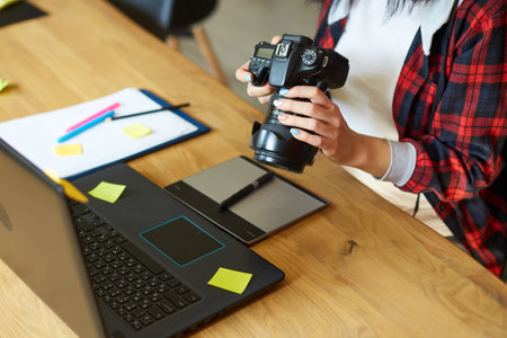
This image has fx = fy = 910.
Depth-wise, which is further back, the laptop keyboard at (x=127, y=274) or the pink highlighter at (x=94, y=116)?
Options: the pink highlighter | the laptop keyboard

the pink highlighter

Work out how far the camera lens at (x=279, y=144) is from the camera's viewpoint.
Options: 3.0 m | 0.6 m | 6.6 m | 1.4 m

1.4 m

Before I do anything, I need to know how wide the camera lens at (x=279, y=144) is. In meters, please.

0.1 m

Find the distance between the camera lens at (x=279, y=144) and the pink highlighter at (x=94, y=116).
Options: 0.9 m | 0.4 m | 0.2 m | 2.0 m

0.4 m

